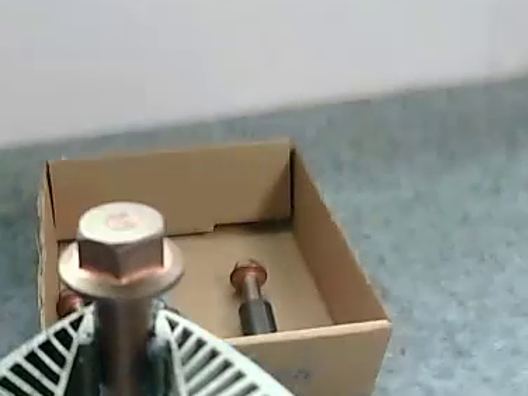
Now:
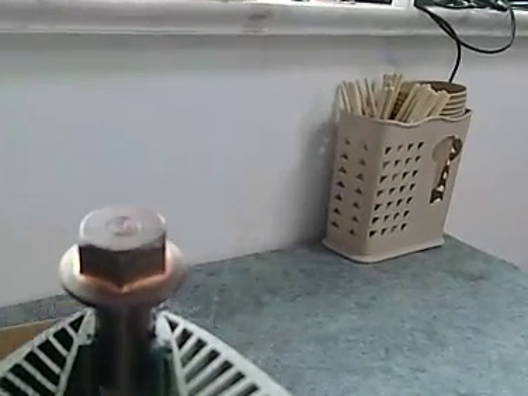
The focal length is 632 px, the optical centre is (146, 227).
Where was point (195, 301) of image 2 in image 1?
[429, 130]
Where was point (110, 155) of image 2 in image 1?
out of view
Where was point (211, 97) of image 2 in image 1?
out of view
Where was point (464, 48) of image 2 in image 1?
out of view
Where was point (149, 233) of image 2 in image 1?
moved
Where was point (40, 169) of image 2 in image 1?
out of view
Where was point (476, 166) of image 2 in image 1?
out of view
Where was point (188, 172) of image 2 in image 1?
out of view
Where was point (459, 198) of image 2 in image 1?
out of view
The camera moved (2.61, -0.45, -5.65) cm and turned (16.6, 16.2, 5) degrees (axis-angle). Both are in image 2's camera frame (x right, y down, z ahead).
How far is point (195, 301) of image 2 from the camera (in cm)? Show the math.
In image 1: (429, 130)
Lens distortion: small
Corrected for the turn = (429, 130) rotated by (-16.6, -16.2, -5) degrees = (231, 301)
Parallax in x = 231 - 195 = 36 px
Pixels from centre = 231 - 146 = 85 px
Depth = (focal length · move right - pixels from centre · move ahead) / parallax = (632 · 2.61 - 85 · (-5.65)) / 36 = (1649.52 - (-480.25)) / 36 = 2129.77 / 36 = 59.2 cm
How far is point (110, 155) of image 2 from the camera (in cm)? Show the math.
In image 1: out of view, so can't triangulate
Depth by eye ≈ 57.7 cm
